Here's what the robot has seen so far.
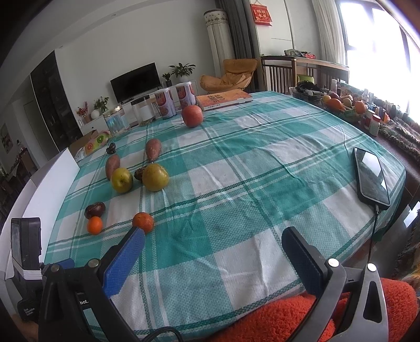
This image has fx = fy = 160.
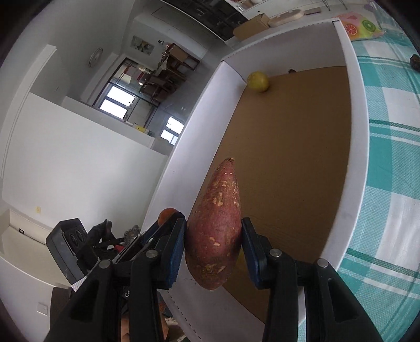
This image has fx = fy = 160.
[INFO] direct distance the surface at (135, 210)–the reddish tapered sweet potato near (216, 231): 2103 millimeters
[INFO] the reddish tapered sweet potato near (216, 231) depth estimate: 95 millimeters
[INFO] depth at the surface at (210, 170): 346 millimeters
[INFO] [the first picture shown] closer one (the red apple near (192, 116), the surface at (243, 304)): the surface at (243, 304)
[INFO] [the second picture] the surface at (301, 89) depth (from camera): 232 millimeters
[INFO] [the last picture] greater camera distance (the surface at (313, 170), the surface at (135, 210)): the surface at (135, 210)
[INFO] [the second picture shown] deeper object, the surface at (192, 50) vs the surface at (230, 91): the surface at (192, 50)
